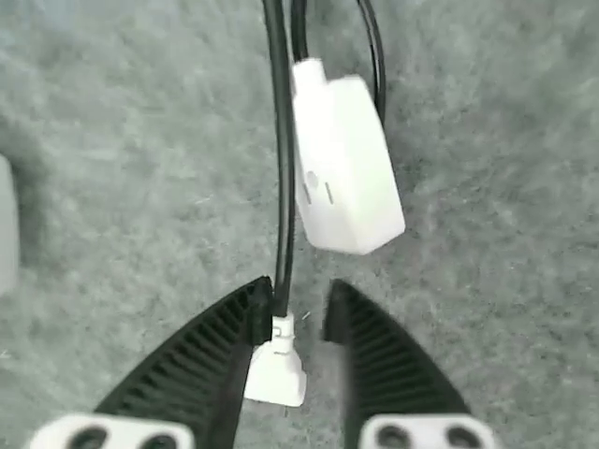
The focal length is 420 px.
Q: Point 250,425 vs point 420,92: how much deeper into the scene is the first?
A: Around 3.3 centimeters
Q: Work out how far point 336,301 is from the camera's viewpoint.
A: Around 11.9 centimeters
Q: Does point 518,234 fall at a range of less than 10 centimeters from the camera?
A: No
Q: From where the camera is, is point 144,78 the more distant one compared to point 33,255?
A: No
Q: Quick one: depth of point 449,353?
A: Around 17.3 centimeters
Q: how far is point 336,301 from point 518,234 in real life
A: Around 8.5 centimeters
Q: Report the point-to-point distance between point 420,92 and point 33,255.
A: Around 15.5 centimeters
